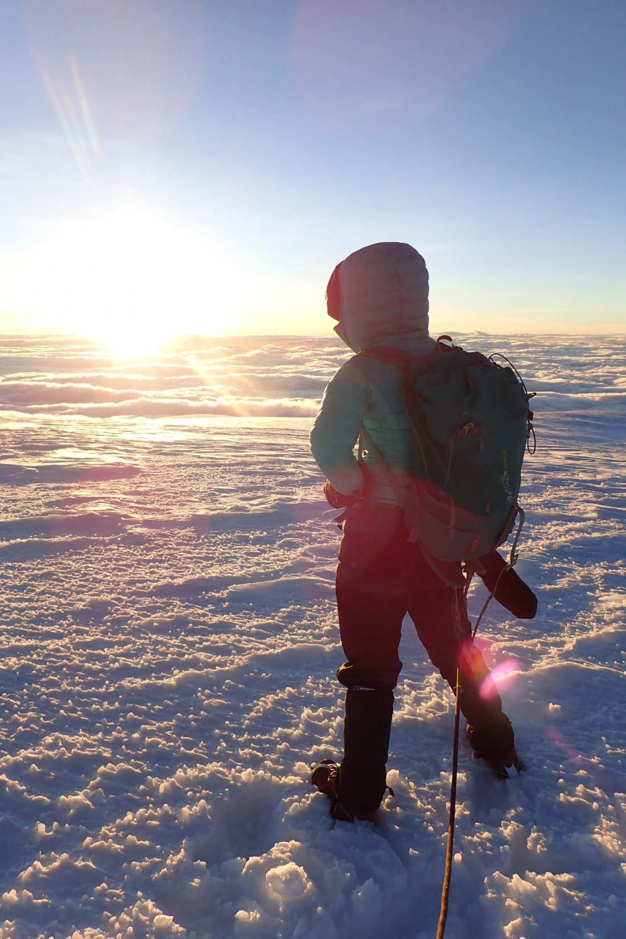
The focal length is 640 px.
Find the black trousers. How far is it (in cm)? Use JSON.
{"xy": [375, 648], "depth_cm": 192.5}
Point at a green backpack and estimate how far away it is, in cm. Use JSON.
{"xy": [461, 453], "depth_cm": 177.6}
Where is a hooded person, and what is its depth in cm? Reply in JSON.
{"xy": [381, 537], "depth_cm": 193.2}
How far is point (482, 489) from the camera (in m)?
1.822
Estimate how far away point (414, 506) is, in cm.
188.9
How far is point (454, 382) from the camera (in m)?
1.763
